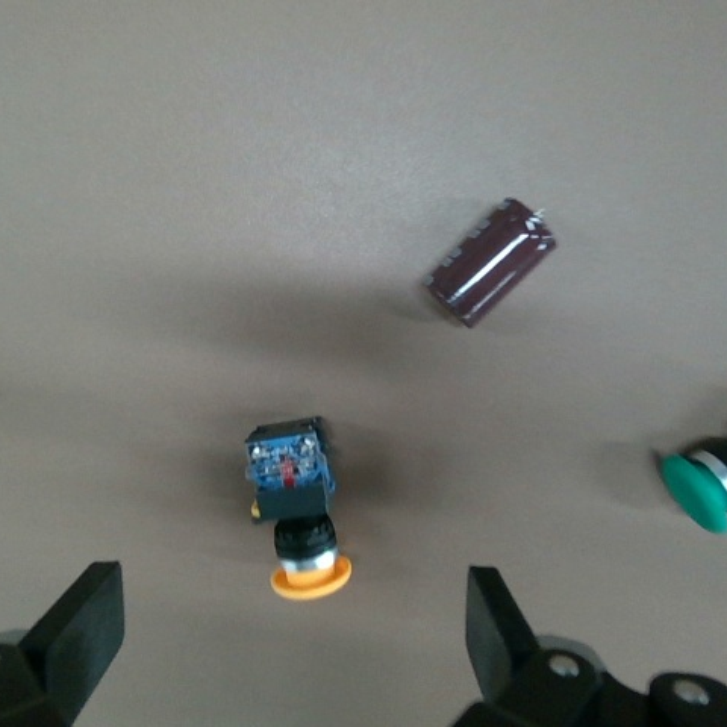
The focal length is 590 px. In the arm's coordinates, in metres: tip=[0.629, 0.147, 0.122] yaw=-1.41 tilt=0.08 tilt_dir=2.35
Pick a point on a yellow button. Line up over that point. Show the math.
Yellow button: pixel (299, 514)
Going straight down, the gripper lands at: (327, 462)
Error right in the image ~ -0.013 m
Error up in the image ~ -0.023 m
Image right, in the arm's axes = (cos(yaw), sin(yaw)) = (cos(-1.41), sin(-1.41)) = (0.160, -0.987)
Image up, in the arm's axes = (-sin(yaw), cos(yaw)) = (0.987, 0.160)
Move = error right * image right + error up * image up = -0.013 * (0.160, -0.987) + (-0.023) * (0.987, 0.160) = (-0.025, 0.009) m
Goal = tip + move = (0.629, 0.147) + (-0.025, 0.009) = (0.604, 0.156) m
Length of the move = sqrt((-0.025)**2 + 0.009**2) = 0.027 m
Lined up before moving (within 0.02 m)? 0.027 >= 0.02, so no
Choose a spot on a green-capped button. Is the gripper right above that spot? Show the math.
Green-capped button: pixel (705, 485)
Going straight down, the gripper lands at: (327, 462)
Error right in the image ~ 0.165 m
Error up in the image ~ -0.008 m
Image right, in the arm's axes = (cos(yaw), sin(yaw)) = (cos(-1.41), sin(-1.41)) = (0.160, -0.987)
Image up, in the arm's axes = (-sin(yaw), cos(yaw)) = (0.987, 0.160)
Move = error right * image right + error up * image up = 0.165 * (0.160, -0.987) + (-0.008) * (0.987, 0.160) = (0.019, -0.164) m
Goal = tip + move = (0.629, 0.147) + (0.019, -0.164) = (0.648, -0.017) m
Length of the move = sqrt(0.019**2 + (-0.164)**2) = 0.165 m
Lined up (within 0.02 m)? 0.165 >= 0.02, so no
